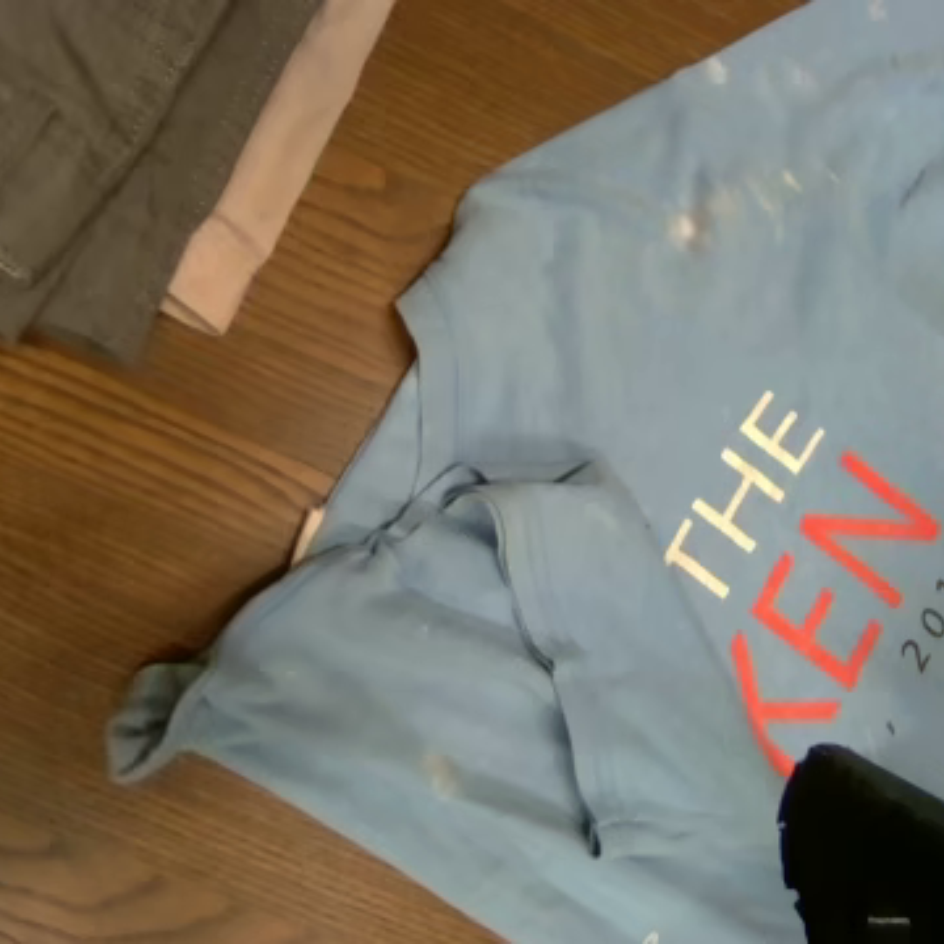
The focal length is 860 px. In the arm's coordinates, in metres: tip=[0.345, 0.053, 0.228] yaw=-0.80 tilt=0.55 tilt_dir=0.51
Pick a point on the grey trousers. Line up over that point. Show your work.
Grey trousers: pixel (3, 135)
Spot straight below the gripper: (291, 607)
Gap right in the image ≈ -0.091 m
Gap up in the image ≈ 0.145 m
Image right, in the arm's axes = (cos(yaw), sin(yaw)) = (cos(-0.80), sin(-0.80)) = (0.697, -0.717)
Image up, in the arm's axes = (-sin(yaw), cos(yaw)) = (0.717, 0.697)
Move = gap right * image right + gap up * image up = -0.091 * (0.697, -0.717) + 0.145 * (0.717, 0.697) = (0.041, 0.166) m
New position = tip + move = (0.345, 0.053) + (0.041, 0.166) = (0.386, 0.219) m
Distance to move = sqrt(0.041^2 + 0.166^2) = 0.171 m
Lined up before moving (within 0.02 m)? 0.171 >= 0.02, so no
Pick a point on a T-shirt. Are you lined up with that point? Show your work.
T-shirt: pixel (761, 512)
Spot straight below the gripper: (291, 607)
Gap right in the image ≈ 0.195 m
Gap up in the image ≈ 0.039 m
Image right, in the arm's axes = (cos(yaw), sin(yaw)) = (cos(-0.80), sin(-0.80)) = (0.697, -0.717)
Image up, in the arm's axes = (-sin(yaw), cos(yaw)) = (0.717, 0.697)
Move = gap right * image right + gap up * image up = 0.195 * (0.697, -0.717) + 0.039 * (0.717, 0.697) = (0.164, -0.113) m
New position = tip + move = (0.345, 0.053) + (0.164, -0.113) = (0.509, -0.060) m
Distance to move = sqrt(0.164^2 + (-0.113)^2) = 0.199 m
Lined up (within 0.02 m)? 0.199 >= 0.02, so no
